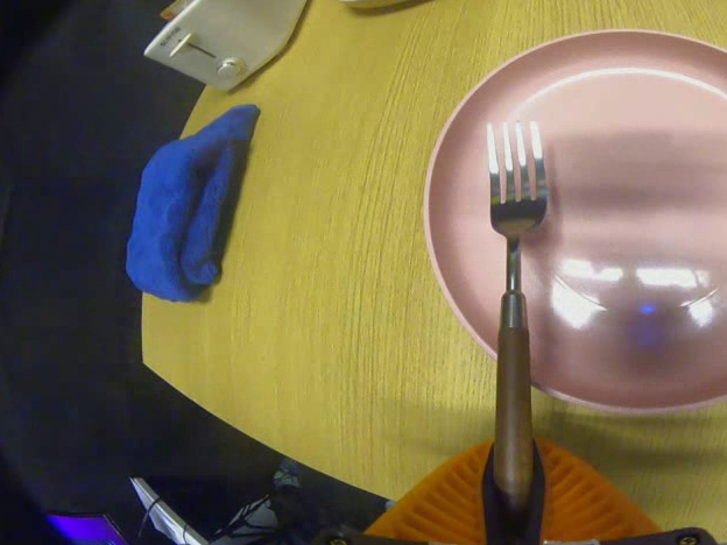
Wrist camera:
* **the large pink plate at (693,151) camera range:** 12 centimetres.
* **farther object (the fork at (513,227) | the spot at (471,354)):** The spot at (471,354).
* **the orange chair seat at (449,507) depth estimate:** 9 centimetres.
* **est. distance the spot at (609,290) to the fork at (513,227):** 5 centimetres.
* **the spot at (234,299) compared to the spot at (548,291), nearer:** The spot at (548,291).
